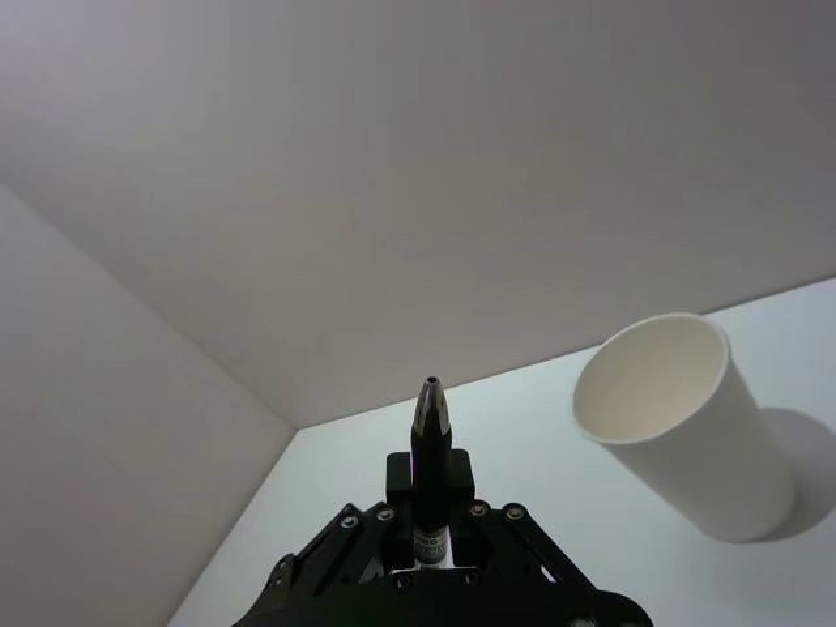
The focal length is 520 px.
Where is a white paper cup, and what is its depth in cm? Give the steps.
Pixel: (662, 399)
Opposite edges: (626, 329), (732, 539)
Span in the image = √((732 - 626)² + (539 - 329)²) = 235 px
True span ≈ 13.0 cm
Depth = focal length · true span / span in the image = 520 · 13.0 / 235 = 28.8 cm
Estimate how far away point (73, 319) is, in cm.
73.9
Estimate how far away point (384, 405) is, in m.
0.749
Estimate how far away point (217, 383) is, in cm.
84.0
